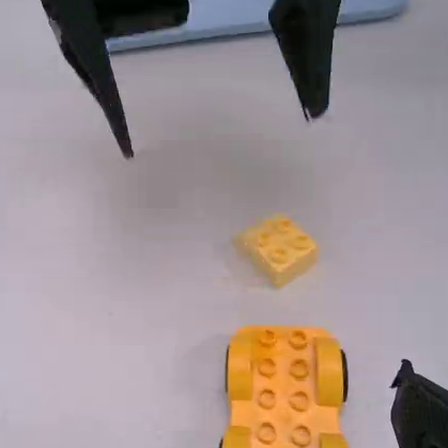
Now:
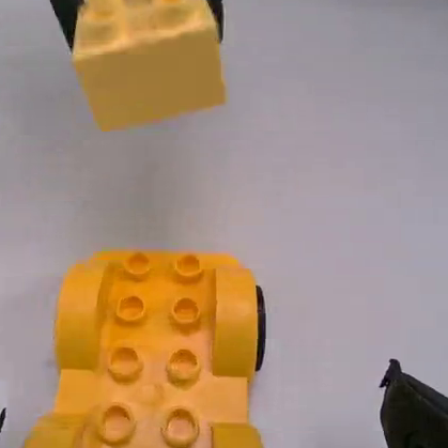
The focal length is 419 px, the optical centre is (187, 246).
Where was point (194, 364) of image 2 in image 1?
[306, 399]
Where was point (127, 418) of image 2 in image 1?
[273, 429]
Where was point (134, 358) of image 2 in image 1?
[272, 395]
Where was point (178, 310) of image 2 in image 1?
[294, 366]
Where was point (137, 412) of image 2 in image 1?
[277, 425]
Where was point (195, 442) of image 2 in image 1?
[310, 443]
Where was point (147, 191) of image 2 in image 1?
[262, 274]
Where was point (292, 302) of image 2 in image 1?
[366, 354]
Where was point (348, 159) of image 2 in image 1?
[408, 241]
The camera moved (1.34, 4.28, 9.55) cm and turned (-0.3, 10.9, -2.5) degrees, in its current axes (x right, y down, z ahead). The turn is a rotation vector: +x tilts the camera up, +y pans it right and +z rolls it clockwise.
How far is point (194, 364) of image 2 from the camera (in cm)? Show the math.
Match in image 1: (306, 399)
Lens distortion: small
Without the rotation = (306, 399) rotated by (0.3, -10.9, 2.5) degrees = (217, 395)
Parallax in y = 395 - 364 = 31 px
Pixels from centre = 395 - 246 = 149 px
Depth = (focal length × move down - pixels from centre × move ahead) / parallax = (419 × 4.28 - 149 × 9.55) / 31 = (1793.32 - 1422.95) / 31 = 370.37 / 31 = 11.9 cm
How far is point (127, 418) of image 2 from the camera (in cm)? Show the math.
Match in image 1: (273, 429)
Lens distortion: small
Without the rotation = (273, 429) rotated by (0.3, -10.9, 2.5) degrees = (184, 425)
Parallax in x = 184 - 127 = 57 px
Pixels from centre = 184 - 187 = -3 px
Depth = (focal length × move right - pixels from centre × move ahead) / parallax = (419 × 1.34 - (-3) × 9.55) / 57 = (561.46 - (-28.65)) / 57 = 590.11 / 57 = 10.4 cm
